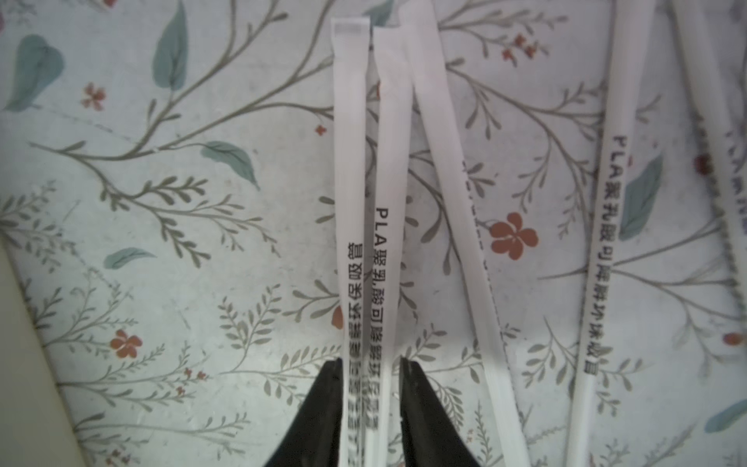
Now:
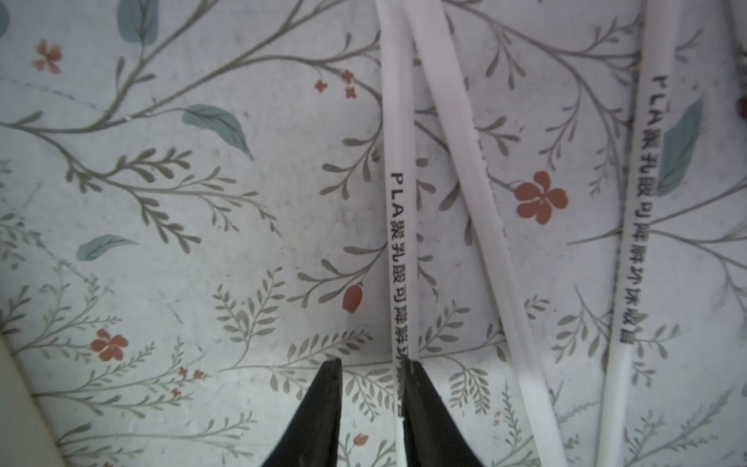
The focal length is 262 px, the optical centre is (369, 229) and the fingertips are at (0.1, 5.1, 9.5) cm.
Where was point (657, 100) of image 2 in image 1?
[617, 157]
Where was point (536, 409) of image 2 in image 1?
[506, 429]
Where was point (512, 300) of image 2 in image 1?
[488, 324]
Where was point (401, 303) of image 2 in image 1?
[377, 323]
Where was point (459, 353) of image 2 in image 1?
[436, 372]
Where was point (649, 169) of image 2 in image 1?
[610, 217]
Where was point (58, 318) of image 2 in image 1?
[84, 318]
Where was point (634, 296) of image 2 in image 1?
[596, 331]
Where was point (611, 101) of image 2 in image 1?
[578, 154]
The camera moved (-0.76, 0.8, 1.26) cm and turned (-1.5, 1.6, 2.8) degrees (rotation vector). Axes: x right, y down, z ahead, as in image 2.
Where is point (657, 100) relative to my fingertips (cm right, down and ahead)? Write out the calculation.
Match in image 1: (617, 157)
Lens distortion: small
Corrected for the turn = (617, 157) rotated by (1.5, -1.6, -2.8) degrees = (602, 140)
Disparity in x = 602 - 657 = -55 px
Pixels from centre = 602 - 369 = 233 px
Depth = (focal length · move right - pixels from centre · move ahead) / disparity = (262 · (-0.76) - 233 · 1.26) / (-55) = (-199.12 - 293.58) / (-55) = -492.7 / (-55) = 9.0 cm
Right of the camera ≈ 9.9 cm
Down from the camera ≈ -4.1 cm
Offset = (right, down, depth) - fingertips = (9.9, -4.1, 9.0) - (0.1, 5.1, 9.5) = (9.8, -9.2, -0.5) cm
Between the fingers? no
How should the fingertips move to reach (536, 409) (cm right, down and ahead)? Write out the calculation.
Match in image 1: (506, 429)
Lens distortion: small
Corrected for the turn = (506, 429) rotated by (1.5, -1.6, -2.8) degrees = (503, 409)
Disparity in x = 503 - 536 = -33 px
Pixels from centre = 503 - 369 = 134 px
Depth = (focal length · move right - pixels from centre · move ahead) / disparity = (262 · (-0.76) - 134 · 1.26) / (-33) = (-199.12 - 168.84) / (-33) = -367.96 / (-33) = 11.2 cm
Right of the camera ≈ 7.2 cm
Down from the camera ≈ 7.2 cm
Offset = (right, down, depth) - fingertips = (7.2, 7.2, 11.2) - (0.1, 5.1, 9.5) = (7.1, 2.1, 1.7) cm
Between the fingers? no
